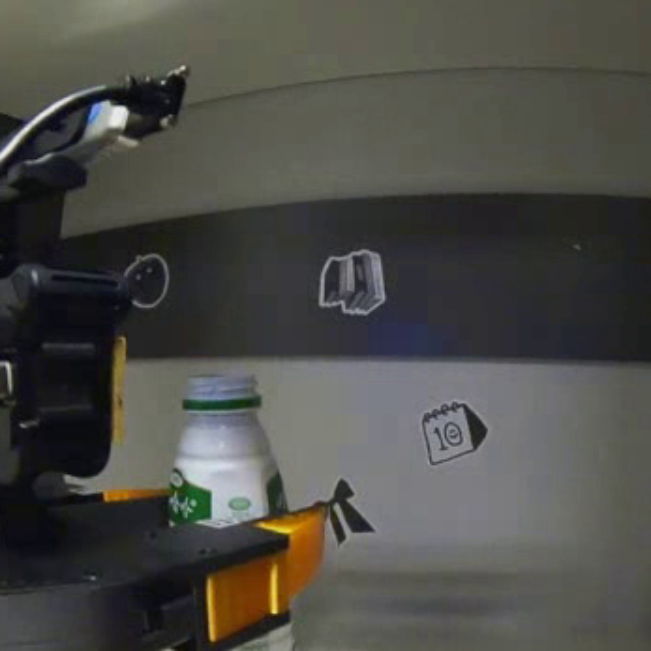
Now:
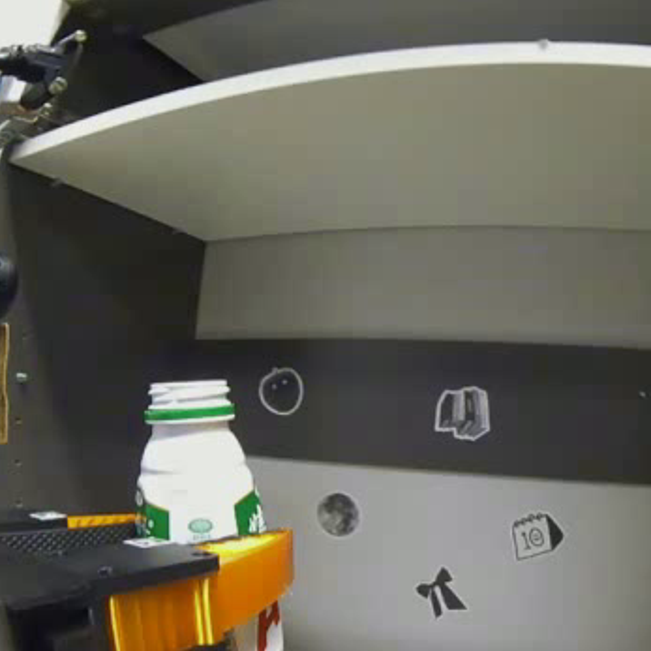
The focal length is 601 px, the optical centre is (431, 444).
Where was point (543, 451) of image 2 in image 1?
[455, 324]
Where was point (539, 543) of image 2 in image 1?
[457, 441]
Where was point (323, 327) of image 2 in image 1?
[190, 204]
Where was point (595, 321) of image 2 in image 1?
[510, 166]
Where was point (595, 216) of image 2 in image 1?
[502, 46]
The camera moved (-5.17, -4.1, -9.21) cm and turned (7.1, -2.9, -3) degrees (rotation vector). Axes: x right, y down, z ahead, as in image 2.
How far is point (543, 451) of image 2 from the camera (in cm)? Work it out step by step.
Match in image 1: (455, 324)
Lens distortion: too large to triangulate
Depth ≈ 45.0 cm
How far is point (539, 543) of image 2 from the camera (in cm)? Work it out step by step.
Match in image 1: (457, 441)
Lens distortion: too large to triangulate
Depth ≈ 45.5 cm
